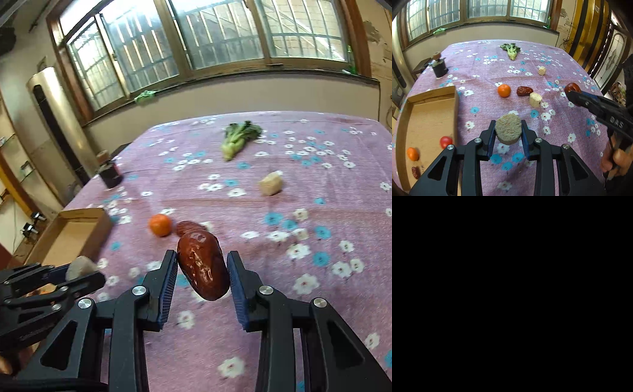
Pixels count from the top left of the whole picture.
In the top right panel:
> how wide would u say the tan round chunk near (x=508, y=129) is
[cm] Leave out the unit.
2.9
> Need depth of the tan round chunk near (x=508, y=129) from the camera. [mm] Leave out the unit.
97
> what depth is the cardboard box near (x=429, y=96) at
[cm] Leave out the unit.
19.5
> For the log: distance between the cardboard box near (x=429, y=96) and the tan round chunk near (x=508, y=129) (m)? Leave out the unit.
0.246
